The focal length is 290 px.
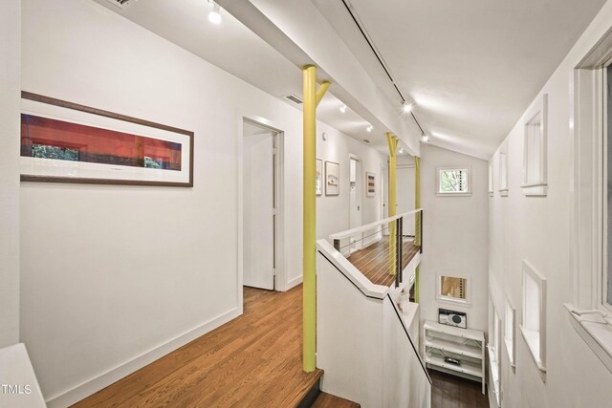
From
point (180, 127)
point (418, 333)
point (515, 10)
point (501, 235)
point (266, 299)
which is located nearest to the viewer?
point (515, 10)

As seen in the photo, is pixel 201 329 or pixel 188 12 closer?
pixel 188 12

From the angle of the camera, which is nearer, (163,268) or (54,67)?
(54,67)

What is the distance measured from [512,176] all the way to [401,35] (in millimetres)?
2677

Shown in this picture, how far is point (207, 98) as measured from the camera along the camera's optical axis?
8.98ft

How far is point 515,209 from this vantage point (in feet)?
11.6

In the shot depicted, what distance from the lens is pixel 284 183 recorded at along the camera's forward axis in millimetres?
3889

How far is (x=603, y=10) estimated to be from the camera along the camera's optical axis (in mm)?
1285

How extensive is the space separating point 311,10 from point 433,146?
6.63 metres

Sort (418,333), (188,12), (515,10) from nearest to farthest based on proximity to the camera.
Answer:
1. (515,10)
2. (188,12)
3. (418,333)

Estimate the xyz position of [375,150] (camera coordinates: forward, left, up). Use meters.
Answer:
(7.72, -1.83, 1.41)

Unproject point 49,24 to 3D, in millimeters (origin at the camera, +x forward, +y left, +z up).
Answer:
(1695, 1489, 1043)

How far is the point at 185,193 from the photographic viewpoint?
255 cm

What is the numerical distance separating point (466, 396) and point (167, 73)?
807cm

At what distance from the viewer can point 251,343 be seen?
254 centimetres

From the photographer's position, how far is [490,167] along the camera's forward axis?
6512 millimetres

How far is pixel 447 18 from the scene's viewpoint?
71.7 inches

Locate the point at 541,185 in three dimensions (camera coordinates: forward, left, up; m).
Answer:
(2.30, -1.85, 0.14)

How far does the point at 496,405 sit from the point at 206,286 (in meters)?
5.31

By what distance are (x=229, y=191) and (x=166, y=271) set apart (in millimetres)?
988

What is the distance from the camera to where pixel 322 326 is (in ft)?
7.07

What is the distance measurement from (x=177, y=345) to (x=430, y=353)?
7031 millimetres

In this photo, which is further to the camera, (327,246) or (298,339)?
(298,339)
